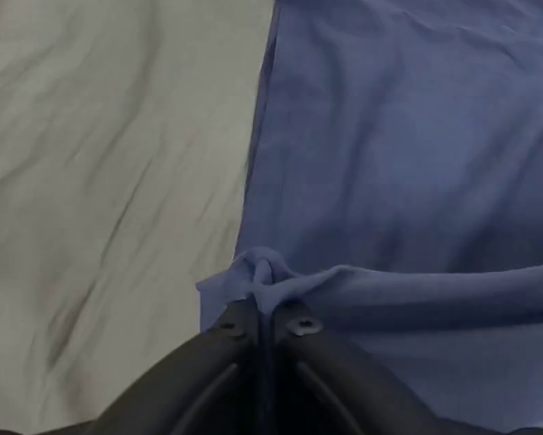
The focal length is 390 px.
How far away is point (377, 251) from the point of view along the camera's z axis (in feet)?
0.696

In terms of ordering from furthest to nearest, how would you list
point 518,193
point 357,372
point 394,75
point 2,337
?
point 394,75
point 518,193
point 2,337
point 357,372

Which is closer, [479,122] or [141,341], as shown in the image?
[141,341]

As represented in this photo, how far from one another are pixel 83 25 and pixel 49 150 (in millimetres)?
126

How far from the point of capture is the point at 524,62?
27.8 centimetres

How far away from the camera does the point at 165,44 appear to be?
267 millimetres

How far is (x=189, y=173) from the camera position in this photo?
0.744 ft

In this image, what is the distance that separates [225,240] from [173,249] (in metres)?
0.029

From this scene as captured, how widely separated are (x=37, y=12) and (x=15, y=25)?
2.4 centimetres

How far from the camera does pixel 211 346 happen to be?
0.090m

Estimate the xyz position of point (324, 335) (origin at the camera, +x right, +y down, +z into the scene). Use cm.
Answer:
(1.3, 2.9, 9.3)

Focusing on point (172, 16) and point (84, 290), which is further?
point (172, 16)

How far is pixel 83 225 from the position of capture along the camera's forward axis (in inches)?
8.32

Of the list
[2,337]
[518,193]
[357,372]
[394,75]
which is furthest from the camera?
[394,75]

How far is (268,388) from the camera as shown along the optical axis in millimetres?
101

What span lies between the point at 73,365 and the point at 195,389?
14.4 centimetres

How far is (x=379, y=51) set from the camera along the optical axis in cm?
27.1

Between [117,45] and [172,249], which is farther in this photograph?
[117,45]

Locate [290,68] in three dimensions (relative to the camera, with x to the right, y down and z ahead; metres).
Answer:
(0.014, -0.104, 0.259)

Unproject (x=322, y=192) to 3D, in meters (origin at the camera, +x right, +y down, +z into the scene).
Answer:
(0.029, -0.014, 0.225)

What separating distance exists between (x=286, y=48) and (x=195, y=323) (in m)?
0.198

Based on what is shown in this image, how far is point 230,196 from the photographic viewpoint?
222mm

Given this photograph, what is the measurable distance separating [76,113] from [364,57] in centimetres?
21.3
